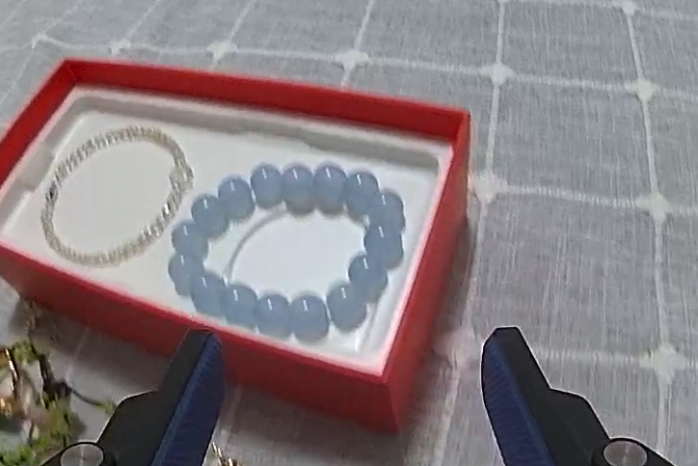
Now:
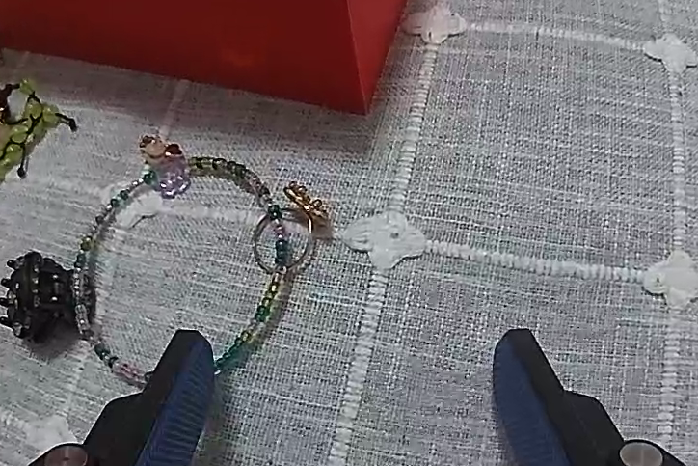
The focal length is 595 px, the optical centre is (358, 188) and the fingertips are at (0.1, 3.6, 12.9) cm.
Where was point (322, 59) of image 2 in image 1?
[364, 407]
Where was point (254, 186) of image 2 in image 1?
out of view
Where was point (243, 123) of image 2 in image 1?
[293, 436]
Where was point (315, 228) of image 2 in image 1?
out of view
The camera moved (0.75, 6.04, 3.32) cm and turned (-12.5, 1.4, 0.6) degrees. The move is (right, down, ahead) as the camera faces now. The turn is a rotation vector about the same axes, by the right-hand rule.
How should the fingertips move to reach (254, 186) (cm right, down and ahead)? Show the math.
Match in image 1: out of view, so can't triangulate
Depth ~ 15.6 cm
Right of the camera = (x - centre x) * depth / focal length = (254 - 358) * 15.6 / 595 = -2.7 cm
Down from the camera = (y - centre y) * depth / focal length = (186 - 188) * 15.6 / 595 = -0.1 cm
Offset = (right, down, depth) - fingertips = (-2.7, -0.1, 15.6) - (0.1, 3.6, 12.9) = (-2.8, -3.7, 2.7) cm
Between the fingers? no
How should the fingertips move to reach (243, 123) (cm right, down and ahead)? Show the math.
Match in image 1: (293, 436)
Lens distortion: too large to triangulate
Depth ~ 16.6 cm
Right of the camera = (x - centre x) * depth / focal length = (243 - 358) * 16.6 / 595 = -3.2 cm
Down from the camera = (y - centre y) * depth / focal length = (123 - 188) * 16.6 / 595 = -1.8 cm
Offset = (right, down, depth) - fingertips = (-3.2, -1.8, 16.6) - (0.1, 3.6, 12.9) = (-3.3, -5.4, 3.7) cm
Between the fingers? no
